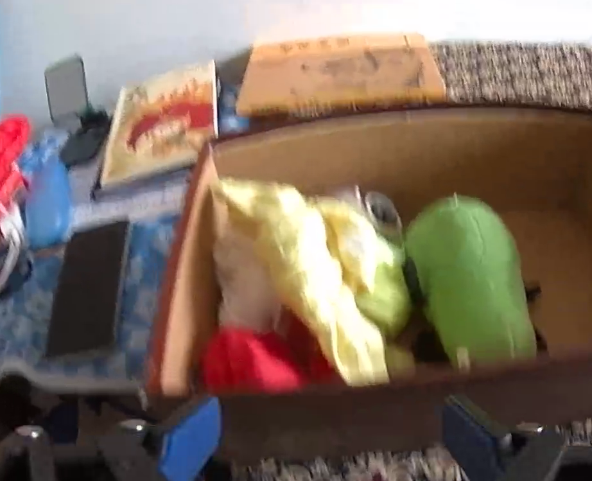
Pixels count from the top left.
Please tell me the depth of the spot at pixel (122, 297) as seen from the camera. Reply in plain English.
It's 0.422 m away.
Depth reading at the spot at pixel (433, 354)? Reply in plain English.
It's about 0.300 m away.
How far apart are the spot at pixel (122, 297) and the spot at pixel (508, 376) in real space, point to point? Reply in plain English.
About 0.345 m, straight-line.
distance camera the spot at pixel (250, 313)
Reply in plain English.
It's about 0.307 m away.
